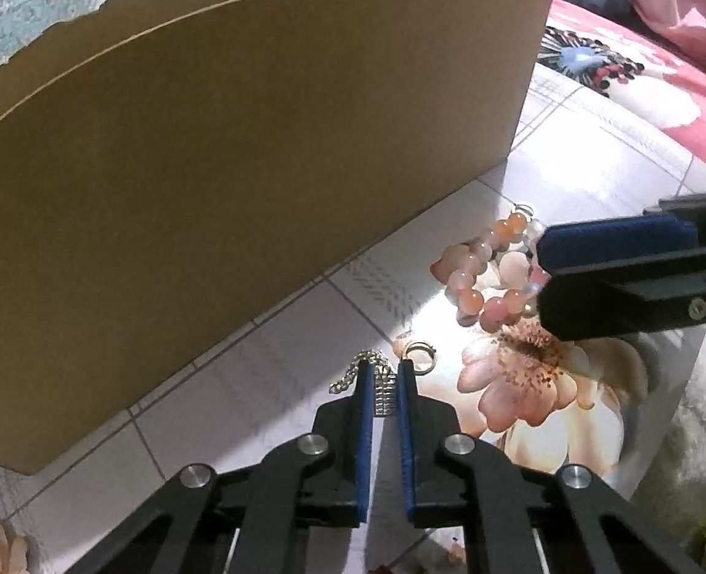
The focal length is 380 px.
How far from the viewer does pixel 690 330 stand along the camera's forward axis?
13.0 cm

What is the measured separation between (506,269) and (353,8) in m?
0.12

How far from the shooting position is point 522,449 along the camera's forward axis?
114mm

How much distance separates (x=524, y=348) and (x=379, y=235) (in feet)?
0.26

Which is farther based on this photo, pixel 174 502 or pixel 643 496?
pixel 643 496

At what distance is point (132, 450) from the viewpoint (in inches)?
4.65

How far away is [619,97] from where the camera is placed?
0.738ft

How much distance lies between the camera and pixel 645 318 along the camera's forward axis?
67 millimetres

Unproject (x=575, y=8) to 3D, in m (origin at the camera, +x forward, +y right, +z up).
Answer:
(0.379, 0.324, 0.423)

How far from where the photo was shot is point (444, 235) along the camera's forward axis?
0.17 meters

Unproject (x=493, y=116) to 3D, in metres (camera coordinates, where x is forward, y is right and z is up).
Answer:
(0.154, 0.064, 0.080)

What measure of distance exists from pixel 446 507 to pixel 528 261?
0.12m

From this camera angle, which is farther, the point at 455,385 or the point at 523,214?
the point at 523,214

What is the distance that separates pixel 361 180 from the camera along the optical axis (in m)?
0.13

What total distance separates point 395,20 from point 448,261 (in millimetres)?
103

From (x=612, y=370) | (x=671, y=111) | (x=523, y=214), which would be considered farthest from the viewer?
(x=671, y=111)

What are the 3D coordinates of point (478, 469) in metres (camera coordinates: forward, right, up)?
(0.070, 0.026, -0.039)

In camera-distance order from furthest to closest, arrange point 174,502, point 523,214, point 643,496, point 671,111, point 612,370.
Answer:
1. point 671,111
2. point 523,214
3. point 612,370
4. point 643,496
5. point 174,502

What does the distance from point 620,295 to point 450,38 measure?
0.307 ft

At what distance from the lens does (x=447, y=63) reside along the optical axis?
0.11 m

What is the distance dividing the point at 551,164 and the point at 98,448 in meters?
0.27

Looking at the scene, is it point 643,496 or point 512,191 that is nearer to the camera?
point 643,496

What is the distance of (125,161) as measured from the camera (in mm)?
69
